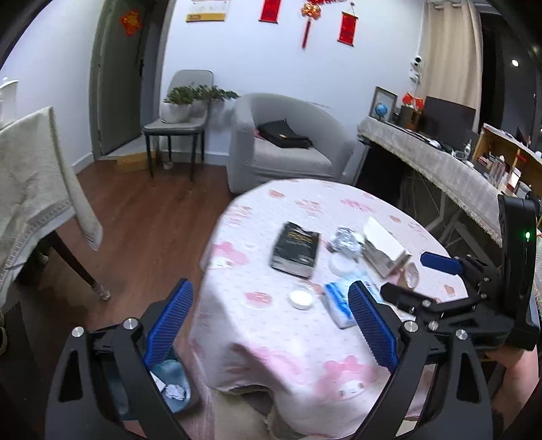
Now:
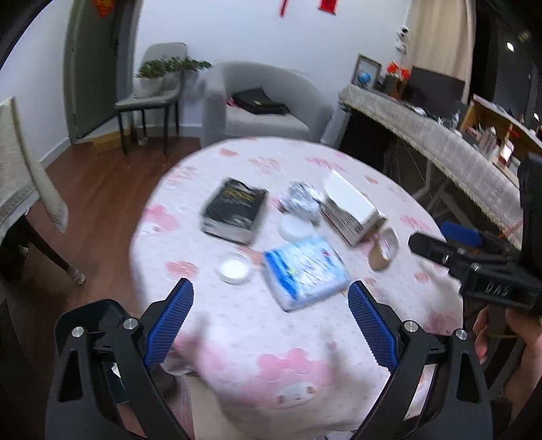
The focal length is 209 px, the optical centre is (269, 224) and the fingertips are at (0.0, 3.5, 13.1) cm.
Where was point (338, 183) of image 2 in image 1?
[374, 228]
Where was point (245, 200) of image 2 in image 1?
[305, 242]
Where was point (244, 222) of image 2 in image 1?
[308, 261]
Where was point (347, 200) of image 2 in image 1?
[381, 242]
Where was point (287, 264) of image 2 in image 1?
[342, 293]
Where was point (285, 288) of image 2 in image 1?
[342, 311]
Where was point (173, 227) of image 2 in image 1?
[244, 262]
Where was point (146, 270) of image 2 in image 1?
[226, 299]
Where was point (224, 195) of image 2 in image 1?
[288, 238]
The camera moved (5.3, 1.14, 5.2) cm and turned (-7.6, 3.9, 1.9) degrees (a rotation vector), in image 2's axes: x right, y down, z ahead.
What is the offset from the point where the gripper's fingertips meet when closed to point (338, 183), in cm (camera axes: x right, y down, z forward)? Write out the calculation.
Same point in image 1: (374, 228)
Lens distortion: too large to triangulate
Estimated depth ≈ 22.7 cm
Right of the camera ≈ 7.9 cm
Down from the camera ≈ -4.6 cm
From the fingertips = (right, down, depth) - fingertips = (7.9, -4.6, 22.7) - (0.0, 3.5, 13.1) = (7.9, -8.1, 9.6) cm
Between the fingers? no
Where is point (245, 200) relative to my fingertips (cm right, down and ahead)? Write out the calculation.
Same point in image 1: (305, 242)
Lens distortion: small
Without the rotation = (305, 242) rotated by (7.6, -3.9, -1.9) degrees = (291, 213)
Disparity in x = 291 - 245 = 46 px
Pixels from centre = 291 - 269 = 22 px
Depth = (focal length * move right - pixels from centre * move ahead) / disparity = (209 * 5.3 - 22 * 5.2) / 46 = (1107.7 - 114.4) / 46 = 993.3 / 46 = 21.6 cm
Right of the camera = (x - centre x) * depth / focal length = (245 - 269) * 21.6 / 209 = -2.5 cm
Down from the camera = (y - centre y) * depth / focal length = (200 - 224) * 21.6 / 209 = -2.5 cm
From the fingertips = (right, down, depth) - fingertips = (-2.5, -2.5, 21.6) - (0.0, 3.5, 13.1) = (-2.5, -6.0, 8.5) cm
Between the fingers? no
